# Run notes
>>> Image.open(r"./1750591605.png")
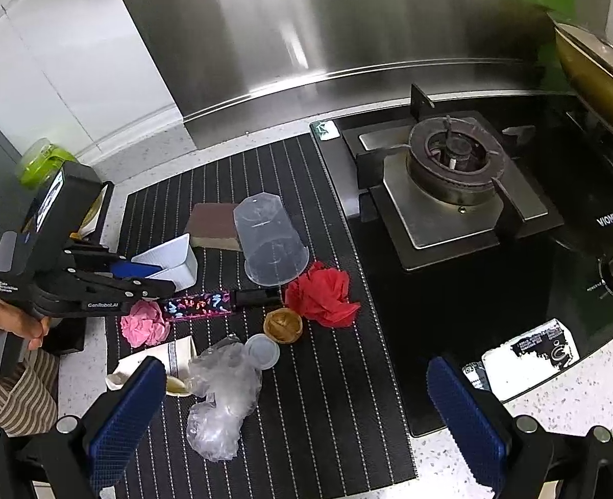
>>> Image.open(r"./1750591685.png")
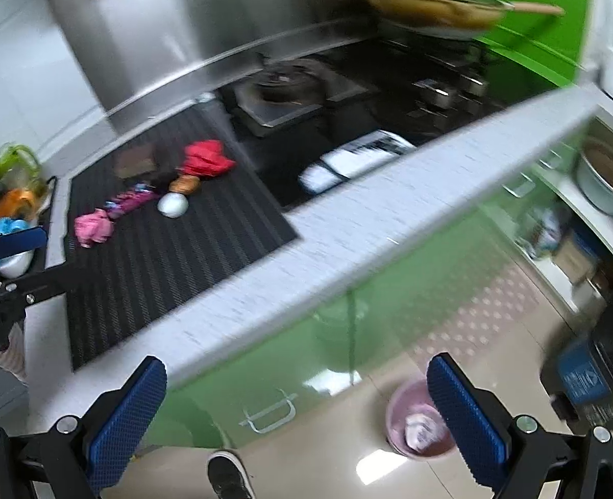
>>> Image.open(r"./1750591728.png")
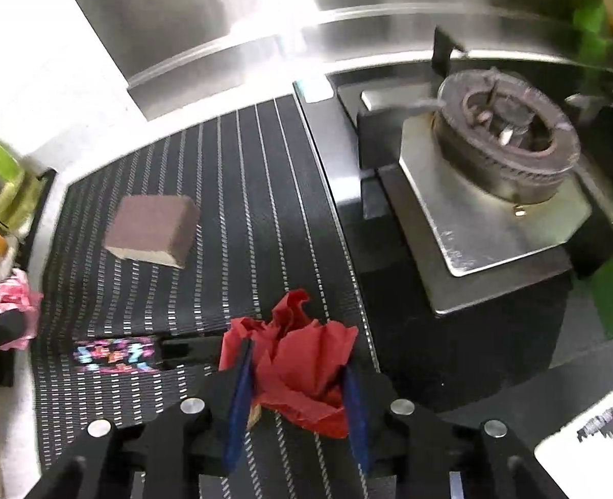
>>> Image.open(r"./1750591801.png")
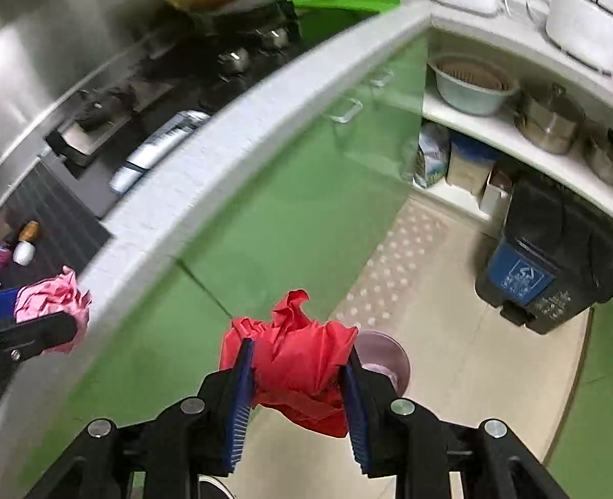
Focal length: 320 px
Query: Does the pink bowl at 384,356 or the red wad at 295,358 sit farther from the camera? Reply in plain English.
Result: That's the pink bowl.
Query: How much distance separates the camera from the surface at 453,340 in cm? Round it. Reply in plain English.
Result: It's roughly 92cm from the lens.
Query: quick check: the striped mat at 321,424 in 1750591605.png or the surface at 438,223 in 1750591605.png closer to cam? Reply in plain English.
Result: I'd say the striped mat at 321,424 in 1750591605.png.
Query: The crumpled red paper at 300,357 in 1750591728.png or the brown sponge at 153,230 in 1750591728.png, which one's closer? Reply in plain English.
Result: The crumpled red paper is closer.
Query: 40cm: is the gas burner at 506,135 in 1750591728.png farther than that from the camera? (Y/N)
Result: N
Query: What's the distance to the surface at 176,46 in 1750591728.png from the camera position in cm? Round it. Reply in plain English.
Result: 27cm or so.
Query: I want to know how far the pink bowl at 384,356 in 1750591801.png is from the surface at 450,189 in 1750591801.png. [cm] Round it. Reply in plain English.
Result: Best guess: 73cm.
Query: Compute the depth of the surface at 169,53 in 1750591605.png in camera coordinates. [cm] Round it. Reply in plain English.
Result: I'd say 33cm.
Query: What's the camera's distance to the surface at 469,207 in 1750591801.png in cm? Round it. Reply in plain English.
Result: Depth: 108cm.
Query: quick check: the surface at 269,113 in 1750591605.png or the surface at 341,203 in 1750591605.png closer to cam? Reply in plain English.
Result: The closer one is the surface at 341,203 in 1750591605.png.
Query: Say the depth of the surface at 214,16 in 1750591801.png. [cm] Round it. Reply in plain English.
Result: 51cm or so.
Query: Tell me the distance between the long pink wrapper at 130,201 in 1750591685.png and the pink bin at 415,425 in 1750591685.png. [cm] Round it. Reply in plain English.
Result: Looks like 86cm.
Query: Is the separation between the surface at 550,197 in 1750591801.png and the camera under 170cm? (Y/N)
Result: Y
